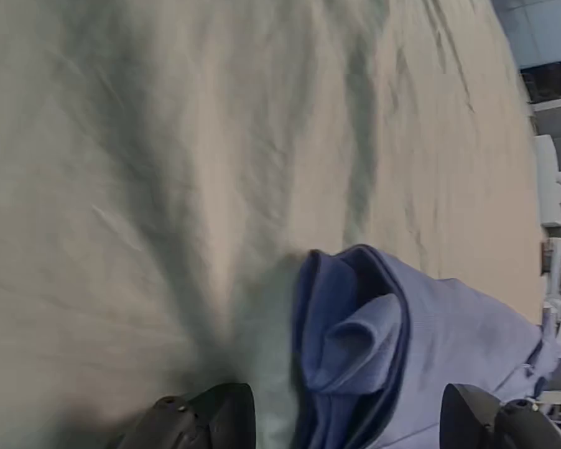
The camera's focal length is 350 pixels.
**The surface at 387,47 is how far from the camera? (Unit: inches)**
Maybe 8.2 in.

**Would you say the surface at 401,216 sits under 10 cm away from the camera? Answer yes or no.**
No

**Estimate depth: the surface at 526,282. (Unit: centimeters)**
I'd estimate 55.9 cm.

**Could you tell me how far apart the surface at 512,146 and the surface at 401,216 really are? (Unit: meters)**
About 0.555 m.

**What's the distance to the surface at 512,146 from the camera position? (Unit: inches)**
I'd estimate 22.7 in.

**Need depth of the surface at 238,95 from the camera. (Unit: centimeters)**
The surface at 238,95 sits about 12.3 cm away.

